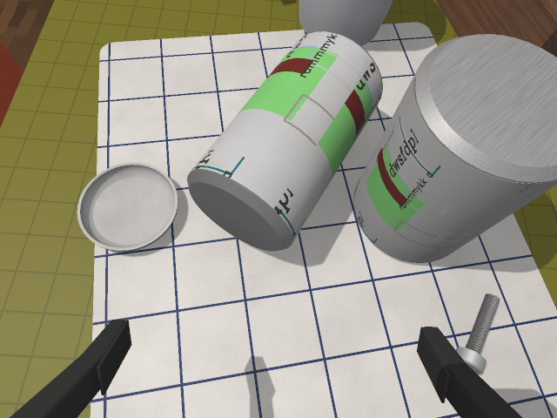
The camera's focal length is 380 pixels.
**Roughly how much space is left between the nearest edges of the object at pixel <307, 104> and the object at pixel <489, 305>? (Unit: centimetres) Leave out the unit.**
10.7

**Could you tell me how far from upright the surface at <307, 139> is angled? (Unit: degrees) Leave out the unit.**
63

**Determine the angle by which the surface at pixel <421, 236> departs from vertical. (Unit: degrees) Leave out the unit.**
0

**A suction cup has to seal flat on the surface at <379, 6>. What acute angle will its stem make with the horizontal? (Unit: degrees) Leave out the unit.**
4

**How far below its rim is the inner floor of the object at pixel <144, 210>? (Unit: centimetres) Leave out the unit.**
0.7

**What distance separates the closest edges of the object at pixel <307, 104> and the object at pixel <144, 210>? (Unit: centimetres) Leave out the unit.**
1.5

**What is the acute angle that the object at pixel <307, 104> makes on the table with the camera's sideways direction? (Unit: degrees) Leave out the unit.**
59

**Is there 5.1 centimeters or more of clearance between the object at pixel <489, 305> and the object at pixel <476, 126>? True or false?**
False

